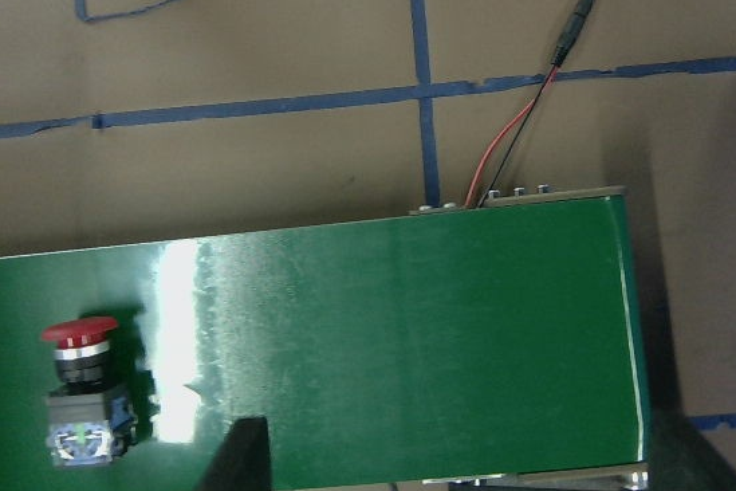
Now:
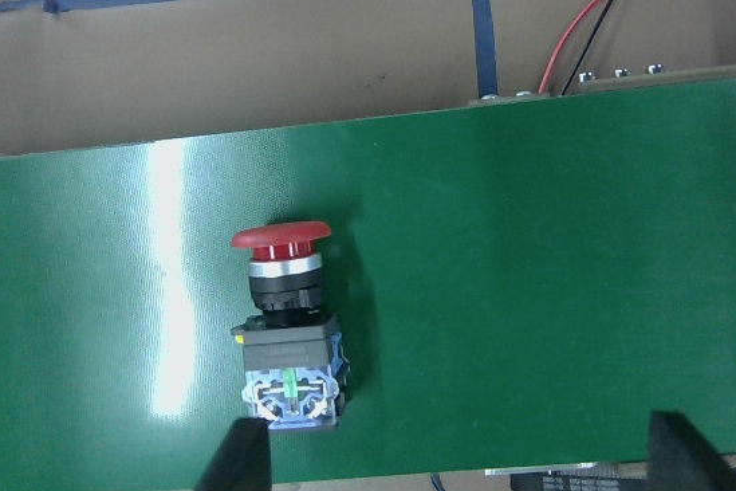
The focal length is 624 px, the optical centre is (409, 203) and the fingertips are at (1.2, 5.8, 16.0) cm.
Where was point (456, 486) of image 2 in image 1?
out of view
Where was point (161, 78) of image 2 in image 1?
[183, 180]
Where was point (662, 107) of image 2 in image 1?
[546, 219]
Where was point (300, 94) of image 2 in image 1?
[290, 193]
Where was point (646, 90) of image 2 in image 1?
[534, 206]
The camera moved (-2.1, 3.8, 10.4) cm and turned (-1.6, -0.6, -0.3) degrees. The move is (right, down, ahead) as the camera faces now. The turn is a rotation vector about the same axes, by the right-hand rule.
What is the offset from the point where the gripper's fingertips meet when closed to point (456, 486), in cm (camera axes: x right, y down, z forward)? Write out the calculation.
Match in image 1: out of view, so can't triangulate
Estimated depth ≈ 33.4 cm
Right of the camera = (x - centre x) × depth / focal length = (456 - 409) × 33.4 / 624 = 2.5 cm
Down from the camera = (y - centre y) × depth / focal length = (486 - 203) × 33.4 / 624 = 15.1 cm
Offset = (right, down, depth) - fingertips = (2.5, 15.1, 33.4) - (1.2, 5.8, 16.0) = (1.3, 9.3, 17.4) cm
Would the fingertips close on that exact spot? no
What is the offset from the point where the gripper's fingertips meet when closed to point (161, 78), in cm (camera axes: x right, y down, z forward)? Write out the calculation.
Match in image 1: (183, 180)
Lens distortion: small
With the camera's turn undone = (183, 180) rotated by (1.6, 0.6, 0.3) degrees = (190, 161)
Shift in y = 161 - 78 = 83 px
Pixels from centre = 161 - 203 = -42 px
Depth = (focal length × move down - pixels from centre × move ahead) / shift = (624 × 3.8 - (-42) × 10.4) / 83 = (2371.2 - (-436.8)) / 83 = 2808 / 83 = 33.8 cm
Right of the camera = (x - centre x) × depth / focal length = (161 - 409) × 33.8 / 624 = -13.4 cm
Down from the camera = (y - centre y) × depth / focal length = (78 - 203) × 33.8 / 624 = -6.8 cm
Offset = (right, down, depth) - fingertips = (-13.4, -6.8, 33.8) - (1.2, 5.8, 16.0) = (-14.6, -12.6, 17.8) cm
Would the fingertips close on that exact spot? no
